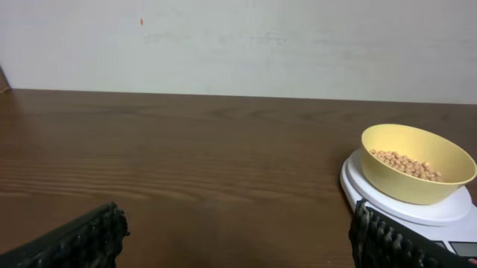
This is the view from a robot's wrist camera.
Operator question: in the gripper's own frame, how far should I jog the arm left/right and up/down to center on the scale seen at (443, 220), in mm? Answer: right by 221 mm, then down by 128 mm
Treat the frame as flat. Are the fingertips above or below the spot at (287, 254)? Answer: above
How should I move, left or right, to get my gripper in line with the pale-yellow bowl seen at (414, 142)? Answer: right
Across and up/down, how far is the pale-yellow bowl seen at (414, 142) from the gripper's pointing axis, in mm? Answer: right by 239 mm, then down by 83 mm
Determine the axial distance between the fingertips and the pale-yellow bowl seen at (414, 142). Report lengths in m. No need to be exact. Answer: approximately 0.22 m
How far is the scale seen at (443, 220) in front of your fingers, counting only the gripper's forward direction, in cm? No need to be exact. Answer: approximately 12 cm
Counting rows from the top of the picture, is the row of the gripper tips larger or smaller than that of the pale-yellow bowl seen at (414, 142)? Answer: larger
